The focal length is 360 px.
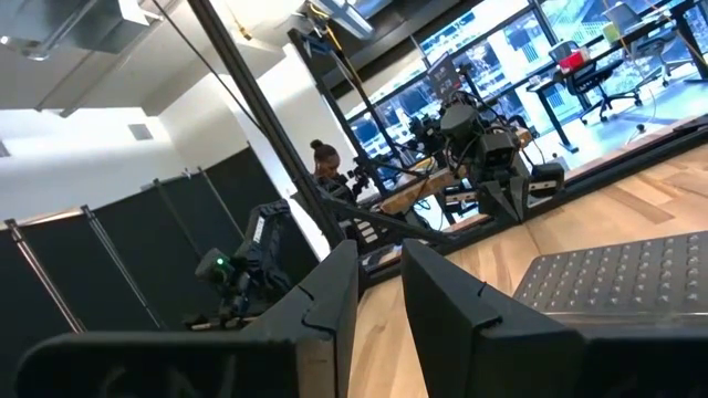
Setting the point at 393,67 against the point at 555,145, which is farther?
the point at 393,67

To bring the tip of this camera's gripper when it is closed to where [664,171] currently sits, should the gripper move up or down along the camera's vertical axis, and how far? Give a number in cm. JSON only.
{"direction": "up", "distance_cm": 6.2}

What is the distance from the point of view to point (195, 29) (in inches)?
130.18

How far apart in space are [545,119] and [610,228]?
3.505 m

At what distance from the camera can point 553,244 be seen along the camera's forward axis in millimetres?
564

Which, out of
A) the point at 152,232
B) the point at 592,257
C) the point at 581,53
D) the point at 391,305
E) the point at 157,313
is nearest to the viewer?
the point at 592,257

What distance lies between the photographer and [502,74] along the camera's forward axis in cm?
385.1

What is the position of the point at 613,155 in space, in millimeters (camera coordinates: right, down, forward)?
(495, -83, 681)

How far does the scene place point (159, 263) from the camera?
2.846 meters

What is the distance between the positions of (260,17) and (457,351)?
143.70 inches

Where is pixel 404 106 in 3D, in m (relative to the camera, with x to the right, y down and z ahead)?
(0.570, -1.037, 4.059)

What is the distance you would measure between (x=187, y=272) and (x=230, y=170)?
3.410 ft

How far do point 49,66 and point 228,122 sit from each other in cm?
151.0

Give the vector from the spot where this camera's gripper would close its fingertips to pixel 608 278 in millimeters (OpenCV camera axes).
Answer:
(256, 64, 263)

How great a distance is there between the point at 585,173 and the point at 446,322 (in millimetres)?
735

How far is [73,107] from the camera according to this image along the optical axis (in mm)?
3522

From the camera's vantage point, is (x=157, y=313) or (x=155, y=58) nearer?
(x=157, y=313)

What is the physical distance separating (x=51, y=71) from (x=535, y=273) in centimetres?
391.2

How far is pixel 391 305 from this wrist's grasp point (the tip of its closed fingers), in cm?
60.3

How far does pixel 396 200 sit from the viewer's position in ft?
5.783

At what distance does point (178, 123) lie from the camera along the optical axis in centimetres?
406.1

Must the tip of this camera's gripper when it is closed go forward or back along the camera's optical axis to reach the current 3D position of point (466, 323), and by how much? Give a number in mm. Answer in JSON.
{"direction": "back", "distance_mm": 46}

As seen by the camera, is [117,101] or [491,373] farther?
[117,101]

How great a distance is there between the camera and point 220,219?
3.524 m

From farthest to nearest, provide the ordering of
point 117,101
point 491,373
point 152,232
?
point 117,101 > point 152,232 > point 491,373

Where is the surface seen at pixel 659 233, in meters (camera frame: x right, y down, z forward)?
(0.382, 0.043, 0.445)

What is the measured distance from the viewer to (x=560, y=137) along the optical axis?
11.315 ft
